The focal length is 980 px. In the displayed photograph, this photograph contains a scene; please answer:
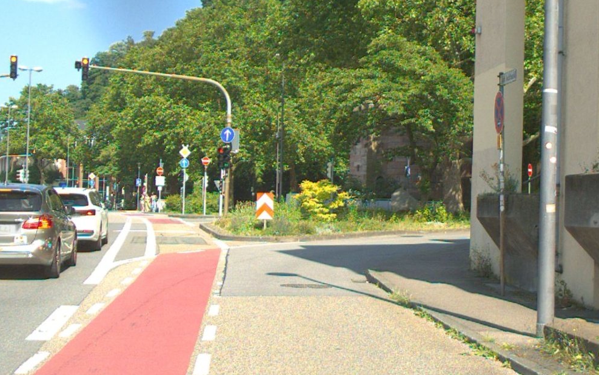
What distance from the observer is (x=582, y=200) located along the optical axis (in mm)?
11935

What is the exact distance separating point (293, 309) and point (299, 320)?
104 centimetres

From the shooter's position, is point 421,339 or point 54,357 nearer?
point 54,357

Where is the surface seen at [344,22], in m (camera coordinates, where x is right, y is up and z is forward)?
(2.38, 8.44, 52.43)

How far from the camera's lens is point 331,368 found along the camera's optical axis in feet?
27.7

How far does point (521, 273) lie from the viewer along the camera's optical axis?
49.7 ft

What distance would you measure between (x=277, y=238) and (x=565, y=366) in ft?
67.9

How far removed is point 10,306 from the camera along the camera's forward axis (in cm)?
1258

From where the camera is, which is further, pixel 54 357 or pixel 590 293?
pixel 590 293

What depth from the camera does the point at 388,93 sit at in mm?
33465

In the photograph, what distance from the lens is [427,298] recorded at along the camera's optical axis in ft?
45.2

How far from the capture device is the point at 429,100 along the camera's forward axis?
38.5m

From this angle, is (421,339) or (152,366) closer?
(152,366)

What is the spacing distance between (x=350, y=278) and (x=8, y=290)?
6.21m

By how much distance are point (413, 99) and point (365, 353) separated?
24593 mm

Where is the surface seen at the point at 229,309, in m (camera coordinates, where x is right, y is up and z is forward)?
(-0.90, -1.49, 12.56)

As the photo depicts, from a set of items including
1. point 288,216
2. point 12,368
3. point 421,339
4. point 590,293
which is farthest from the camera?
point 288,216

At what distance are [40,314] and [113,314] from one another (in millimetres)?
873

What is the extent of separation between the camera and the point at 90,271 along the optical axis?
1830 cm

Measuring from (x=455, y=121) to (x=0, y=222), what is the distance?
68.0ft

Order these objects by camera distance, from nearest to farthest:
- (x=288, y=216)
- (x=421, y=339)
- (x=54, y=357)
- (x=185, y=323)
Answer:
1. (x=54, y=357)
2. (x=421, y=339)
3. (x=185, y=323)
4. (x=288, y=216)

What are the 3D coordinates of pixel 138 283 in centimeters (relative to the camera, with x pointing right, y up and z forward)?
(-265, -150, 1618)

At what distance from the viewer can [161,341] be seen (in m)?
9.83
